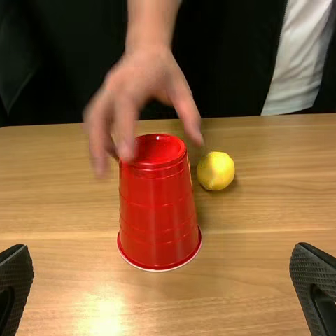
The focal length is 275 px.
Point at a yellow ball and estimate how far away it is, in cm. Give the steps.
Pixel: (215, 171)
Opposite edges: (196, 165), (235, 175)
Apparent span = sqrt((235 - 196)^2 + (175 - 165)^2) = 40 px
Real span ≈ 5.2 cm
Depth = focal length * real span / apparent span = 275 * 5.2 / 40 = 35.8 cm
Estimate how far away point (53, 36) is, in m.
0.602
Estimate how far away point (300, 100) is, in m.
0.639
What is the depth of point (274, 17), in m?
0.544
